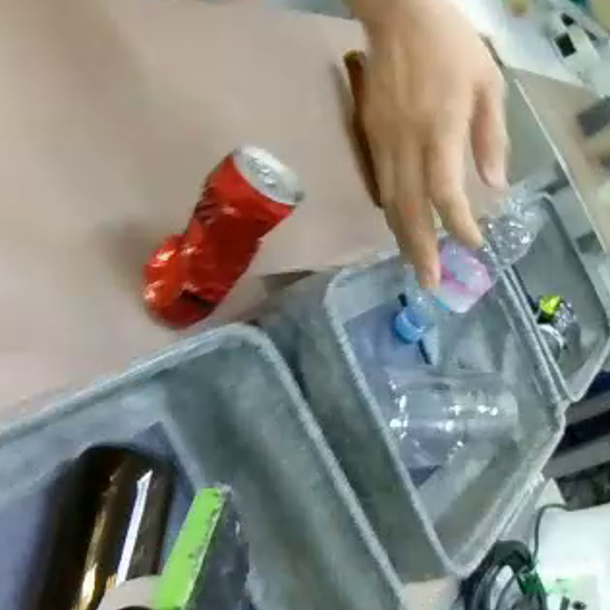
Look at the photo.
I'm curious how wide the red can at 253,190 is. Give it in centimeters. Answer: 4.5 centimeters
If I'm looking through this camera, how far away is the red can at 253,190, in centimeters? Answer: 38.9 centimeters
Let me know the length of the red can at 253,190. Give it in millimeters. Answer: 126 millimeters
